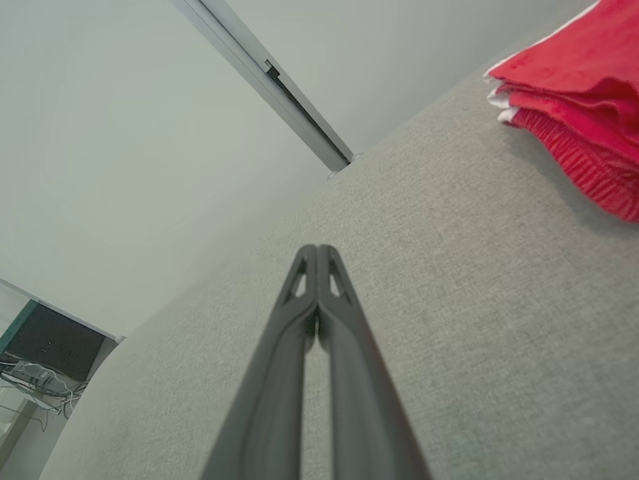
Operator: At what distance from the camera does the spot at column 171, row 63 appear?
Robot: The spot at column 171, row 63 sits 598 millimeters from the camera.
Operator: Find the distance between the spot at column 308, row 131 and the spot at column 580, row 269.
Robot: The estimated distance from the spot at column 580, row 269 to the spot at column 308, row 131 is 601 millimeters.
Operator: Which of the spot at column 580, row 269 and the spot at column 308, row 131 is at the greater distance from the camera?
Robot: When the spot at column 580, row 269 and the spot at column 308, row 131 are compared by camera distance, the farther is the spot at column 308, row 131.
